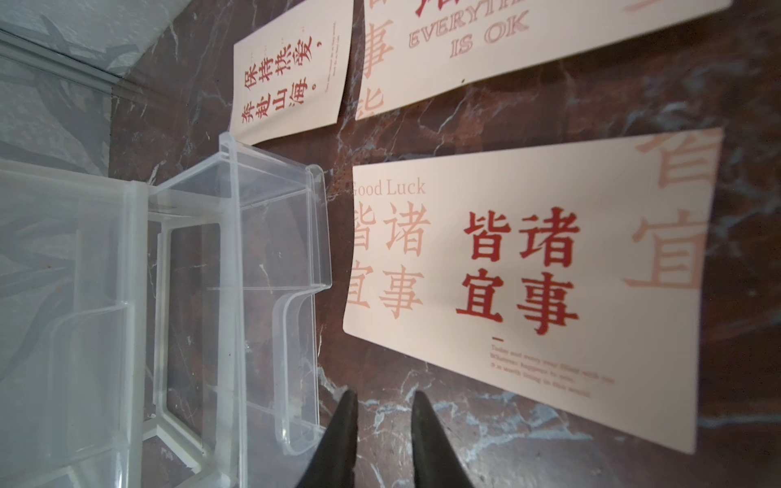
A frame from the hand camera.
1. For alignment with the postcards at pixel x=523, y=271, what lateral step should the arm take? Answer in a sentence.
The lateral offset of the postcards at pixel x=523, y=271 from the gripper fingertips is 5.9 cm to the right.
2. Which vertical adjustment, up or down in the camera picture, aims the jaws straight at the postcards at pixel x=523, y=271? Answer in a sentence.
Aiming the end effector at the postcards at pixel x=523, y=271 requires, in the camera image, a move up.
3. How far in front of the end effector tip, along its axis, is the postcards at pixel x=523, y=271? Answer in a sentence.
Along where the gripper points, the separation between its tips and the postcards at pixel x=523, y=271 is 3.7 cm.
